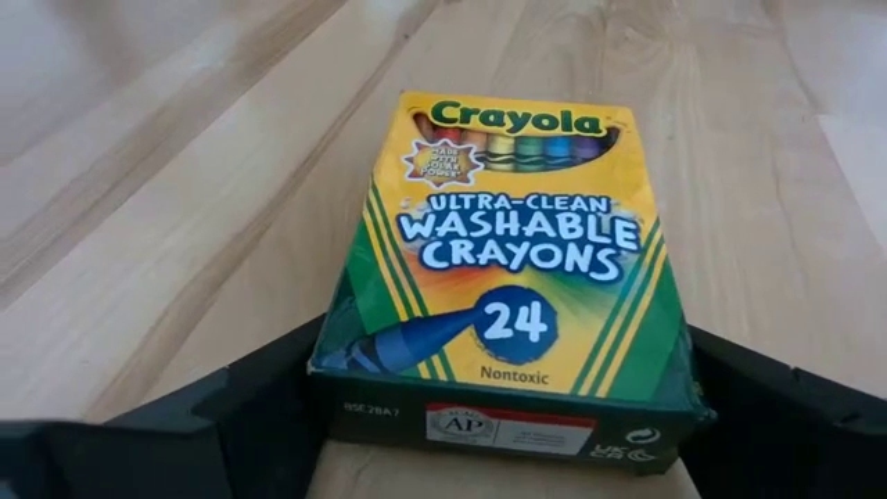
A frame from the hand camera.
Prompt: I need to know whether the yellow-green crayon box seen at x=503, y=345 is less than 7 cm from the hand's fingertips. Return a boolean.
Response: true

